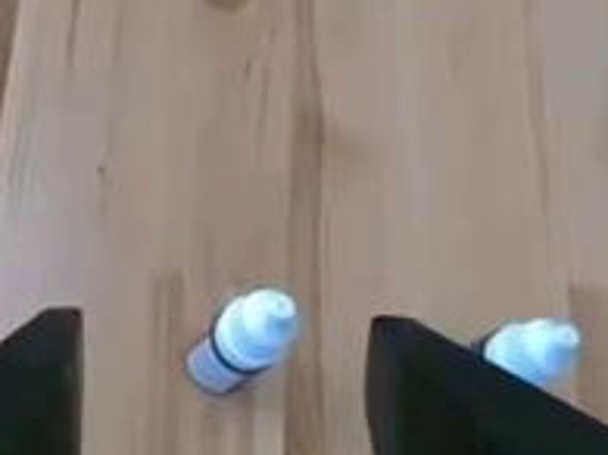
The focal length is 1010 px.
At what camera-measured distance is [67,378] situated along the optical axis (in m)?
0.09

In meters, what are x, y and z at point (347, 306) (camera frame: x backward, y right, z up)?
(-0.309, 0.012, -0.024)

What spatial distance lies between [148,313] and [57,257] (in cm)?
3.0

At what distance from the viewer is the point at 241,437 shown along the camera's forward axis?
0.915 feet

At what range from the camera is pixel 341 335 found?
11.96 inches

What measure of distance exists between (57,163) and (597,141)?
0.640 feet

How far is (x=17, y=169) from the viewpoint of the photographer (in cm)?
28.2

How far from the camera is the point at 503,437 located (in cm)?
8.1

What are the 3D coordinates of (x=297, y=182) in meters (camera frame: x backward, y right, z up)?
(-0.318, -0.003, 0.014)

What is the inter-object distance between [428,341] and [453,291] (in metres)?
0.23

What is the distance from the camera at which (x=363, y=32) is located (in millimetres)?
353

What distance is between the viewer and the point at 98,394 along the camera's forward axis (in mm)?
267

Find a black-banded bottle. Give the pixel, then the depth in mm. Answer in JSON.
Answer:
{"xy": [238, 344], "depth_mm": 250}

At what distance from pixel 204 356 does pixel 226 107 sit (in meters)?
0.09

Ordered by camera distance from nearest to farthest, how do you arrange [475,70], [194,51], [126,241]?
[126,241]
[194,51]
[475,70]

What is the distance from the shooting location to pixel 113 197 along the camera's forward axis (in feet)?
0.95

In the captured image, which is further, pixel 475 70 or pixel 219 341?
pixel 475 70
